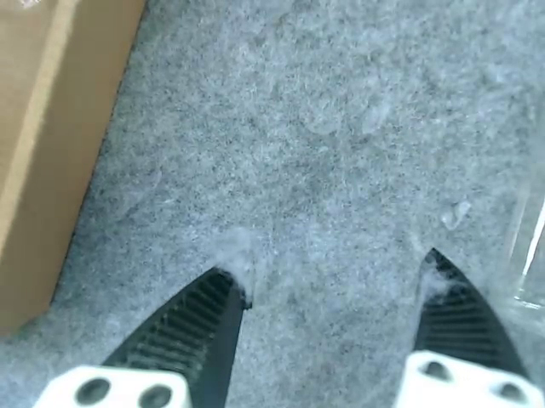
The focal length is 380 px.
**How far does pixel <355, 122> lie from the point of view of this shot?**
around 14.0 cm

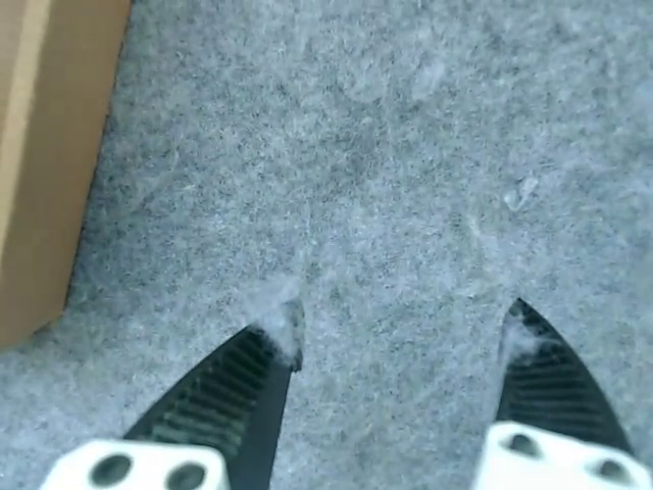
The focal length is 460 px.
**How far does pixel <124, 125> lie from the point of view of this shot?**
around 15.0 cm

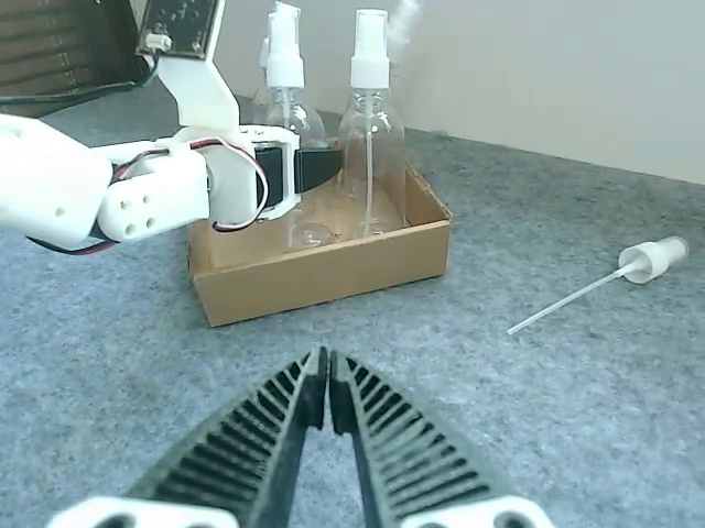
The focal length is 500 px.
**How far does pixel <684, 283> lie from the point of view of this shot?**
around 30.4 cm

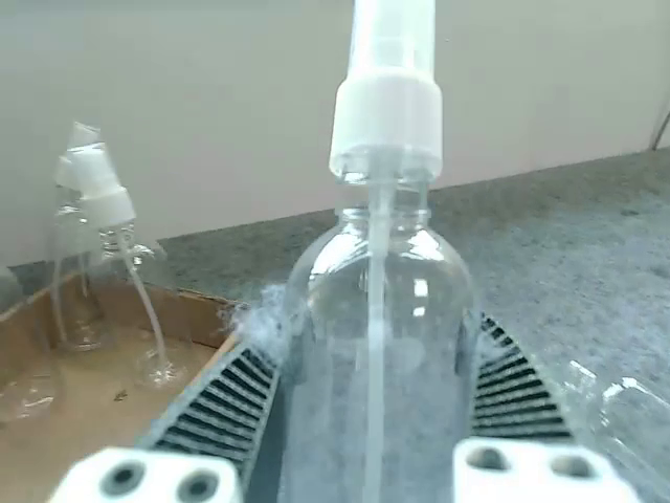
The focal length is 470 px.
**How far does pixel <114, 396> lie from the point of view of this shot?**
around 28.8 cm

